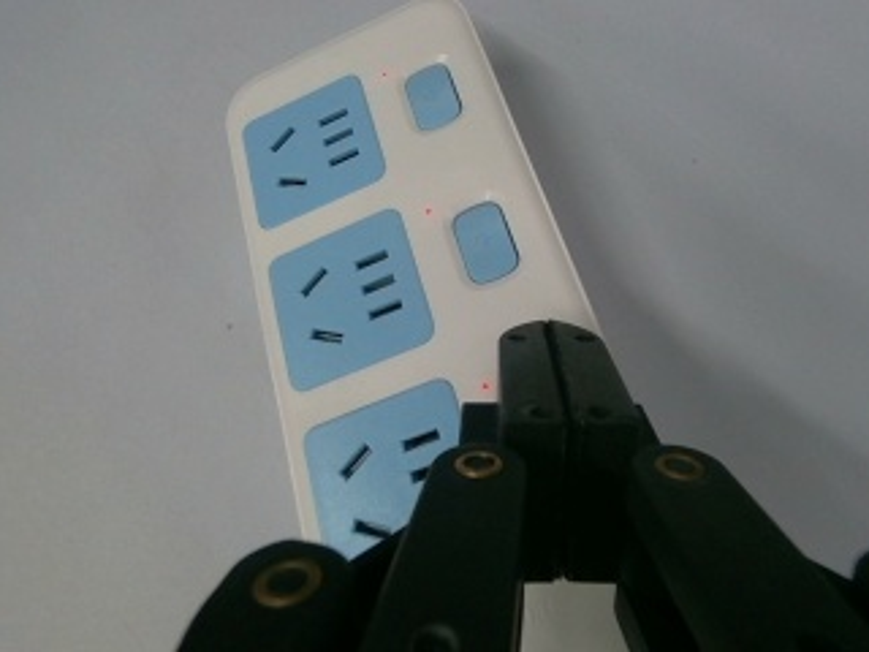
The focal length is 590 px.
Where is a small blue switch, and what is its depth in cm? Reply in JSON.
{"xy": [435, 104], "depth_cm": 13.9}
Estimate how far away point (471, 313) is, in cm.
12.2
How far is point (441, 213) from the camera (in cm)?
13.0
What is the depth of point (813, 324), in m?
0.131
